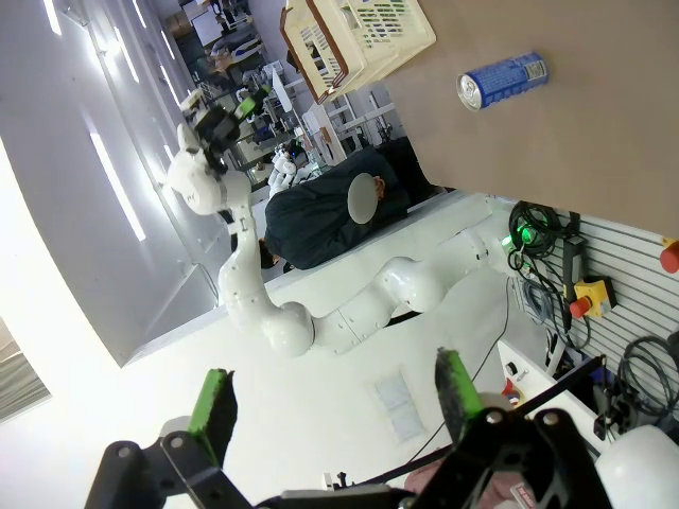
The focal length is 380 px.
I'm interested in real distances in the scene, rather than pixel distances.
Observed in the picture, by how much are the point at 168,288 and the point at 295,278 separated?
1.886 m

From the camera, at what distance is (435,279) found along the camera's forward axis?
892mm

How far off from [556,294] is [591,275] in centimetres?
14.3

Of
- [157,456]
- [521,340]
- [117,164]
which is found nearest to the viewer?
[157,456]

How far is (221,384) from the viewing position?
12.1 centimetres

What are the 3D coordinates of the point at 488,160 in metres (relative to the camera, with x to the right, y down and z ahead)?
(0.305, -0.213, 0.718)

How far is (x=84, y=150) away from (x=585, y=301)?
3466mm

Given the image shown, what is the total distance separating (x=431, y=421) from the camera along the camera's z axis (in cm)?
179.1

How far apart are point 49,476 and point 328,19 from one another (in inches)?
118.61

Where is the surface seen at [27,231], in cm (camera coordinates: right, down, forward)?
(-176.4, -18.8, 163.0)

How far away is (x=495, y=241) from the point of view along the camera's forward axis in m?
0.921

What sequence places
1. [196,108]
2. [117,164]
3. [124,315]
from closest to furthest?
[196,108], [124,315], [117,164]

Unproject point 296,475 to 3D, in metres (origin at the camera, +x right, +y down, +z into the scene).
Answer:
(-0.221, 1.087, 1.749)

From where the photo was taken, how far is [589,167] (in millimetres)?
449

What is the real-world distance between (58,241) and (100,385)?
884mm

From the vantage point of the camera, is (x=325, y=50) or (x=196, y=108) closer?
(x=196, y=108)

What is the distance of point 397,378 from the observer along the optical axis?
1.720 metres

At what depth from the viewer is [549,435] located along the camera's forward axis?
85 millimetres

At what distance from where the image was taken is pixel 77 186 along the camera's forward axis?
2.304 m

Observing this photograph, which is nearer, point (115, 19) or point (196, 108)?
point (196, 108)

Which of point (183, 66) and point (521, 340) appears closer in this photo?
point (521, 340)

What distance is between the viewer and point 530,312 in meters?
1.116

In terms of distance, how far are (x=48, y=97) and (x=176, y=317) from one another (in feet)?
7.197
